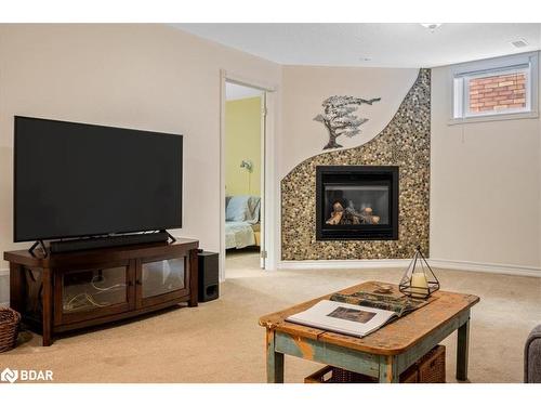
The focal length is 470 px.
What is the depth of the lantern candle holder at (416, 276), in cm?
232.6
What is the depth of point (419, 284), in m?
2.318
